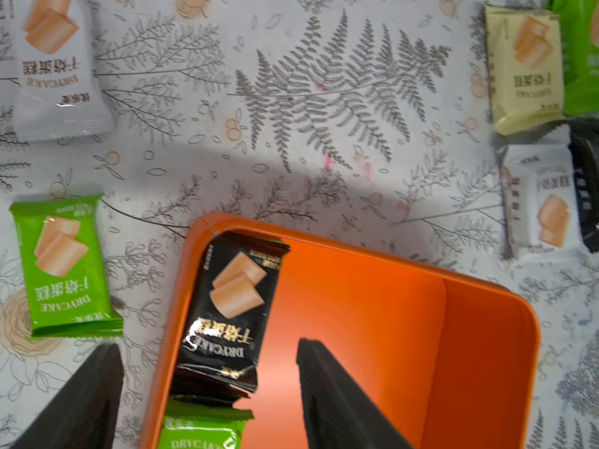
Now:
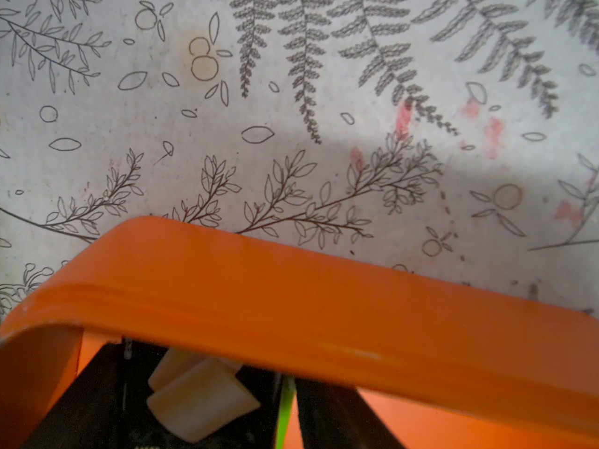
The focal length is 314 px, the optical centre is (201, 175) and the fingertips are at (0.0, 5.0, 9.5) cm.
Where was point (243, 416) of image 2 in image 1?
[254, 308]
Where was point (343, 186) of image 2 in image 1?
[302, 194]
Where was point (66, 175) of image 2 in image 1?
[156, 189]
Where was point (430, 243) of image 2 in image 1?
[344, 223]
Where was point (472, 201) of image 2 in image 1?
[361, 201]
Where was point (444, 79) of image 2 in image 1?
[344, 144]
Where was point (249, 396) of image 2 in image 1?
[258, 297]
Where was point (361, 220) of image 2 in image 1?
[311, 212]
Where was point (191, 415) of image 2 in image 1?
[230, 304]
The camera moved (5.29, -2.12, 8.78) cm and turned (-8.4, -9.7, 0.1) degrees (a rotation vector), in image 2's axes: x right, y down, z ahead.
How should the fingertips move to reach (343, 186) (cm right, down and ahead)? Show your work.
Same point in image 1: (302, 194)
Lens distortion: small
Without the rotation = (302, 194) rotated by (8.4, 9.7, -0.1) degrees = (365, 147)
Disparity in y = 147 - 186 = -39 px
Pixels from centre = 147 - 175 = -28 px
Depth = (focal length * move down - pixels from centre * move ahead) / disparity = (314 * (-2.12) - (-28) * 8.78) / (-39) = (-665.68 - (-245.84)) / (-39) = -419.84 / (-39) = 10.8 cm
Right of the camera = (x - centre x) * depth / focal length = (343 - 201) * 10.8 / 314 = 4.9 cm
Down from the camera = (y - centre y) * depth / focal length = (186 - 175) * 10.8 / 314 = 0.4 cm
Offset = (right, down, depth) - fingertips = (4.9, 0.4, 10.8) - (0.0, 5.0, 9.5) = (4.9, -4.6, 1.3) cm
Would closing now pinch that exact spot? no
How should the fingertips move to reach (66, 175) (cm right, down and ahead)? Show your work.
Same point in image 1: (156, 189)
Lens distortion: small
Without the rotation = (156, 189) rotated by (8.4, 9.7, -0.1) degrees = (209, 143)
Disparity in x = 209 - 66 = 143 px
Pixels from centre = 209 - 201 = 8 px
Depth = (focal length * move right - pixels from centre * move ahead) / disparity = (314 * 5.29 - 8 * 8.78) / 143 = (1661.06 - 70.24) / 143 = 1590.82 / 143 = 11.1 cm
Right of the camera = (x - centre x) * depth / focal length = (66 - 201) * 11.1 / 314 = -4.8 cm
Down from the camera = (y - centre y) * depth / focal length = (175 - 175) * 11.1 / 314 = 0.0 cm
Offset = (right, down, depth) - fingertips = (-4.8, 0.0, 11.1) - (0.0, 5.0, 9.5) = (-4.8, -5.0, 1.6) cm
Would closing now pinch that exact spot? no
